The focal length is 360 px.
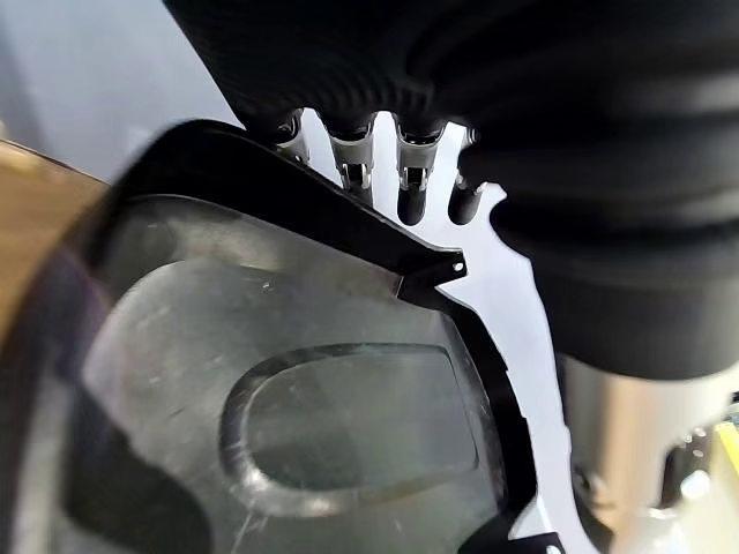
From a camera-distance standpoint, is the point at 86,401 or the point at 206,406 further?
the point at 206,406

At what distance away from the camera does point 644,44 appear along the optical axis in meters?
0.04

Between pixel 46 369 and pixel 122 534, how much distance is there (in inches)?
1.66

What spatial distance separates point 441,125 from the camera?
0.12m

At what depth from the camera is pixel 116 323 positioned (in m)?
0.10

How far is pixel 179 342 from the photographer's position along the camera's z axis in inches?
4.52

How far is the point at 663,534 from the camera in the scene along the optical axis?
9.7 cm

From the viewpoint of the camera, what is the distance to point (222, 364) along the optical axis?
0.12 m

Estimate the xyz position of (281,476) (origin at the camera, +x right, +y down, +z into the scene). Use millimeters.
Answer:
(-32, 59, 120)

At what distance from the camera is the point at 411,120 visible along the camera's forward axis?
107 mm

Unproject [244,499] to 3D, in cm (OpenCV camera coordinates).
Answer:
(-4.0, 6.1, 10.9)

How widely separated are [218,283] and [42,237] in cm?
4.9

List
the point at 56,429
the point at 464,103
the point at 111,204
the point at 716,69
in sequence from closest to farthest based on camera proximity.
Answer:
the point at 716,69, the point at 464,103, the point at 56,429, the point at 111,204

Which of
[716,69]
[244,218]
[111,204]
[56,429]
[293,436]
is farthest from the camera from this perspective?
[244,218]

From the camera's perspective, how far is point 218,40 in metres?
0.06

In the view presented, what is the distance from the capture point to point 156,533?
3.49 inches

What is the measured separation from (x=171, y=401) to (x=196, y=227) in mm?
63

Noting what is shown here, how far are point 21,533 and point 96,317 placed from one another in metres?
0.05

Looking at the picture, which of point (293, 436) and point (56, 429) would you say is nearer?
point (56, 429)

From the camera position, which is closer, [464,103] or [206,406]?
[464,103]

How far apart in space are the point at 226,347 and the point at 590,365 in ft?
0.35

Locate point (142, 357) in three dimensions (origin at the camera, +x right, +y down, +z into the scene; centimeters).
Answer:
(-6.8, 1.7, 10.5)
